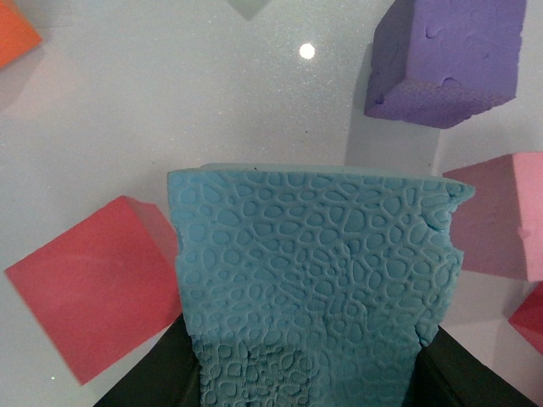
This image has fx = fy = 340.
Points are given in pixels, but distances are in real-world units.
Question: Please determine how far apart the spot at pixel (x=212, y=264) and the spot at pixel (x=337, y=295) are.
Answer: ~25 mm

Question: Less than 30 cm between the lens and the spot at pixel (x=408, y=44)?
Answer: yep

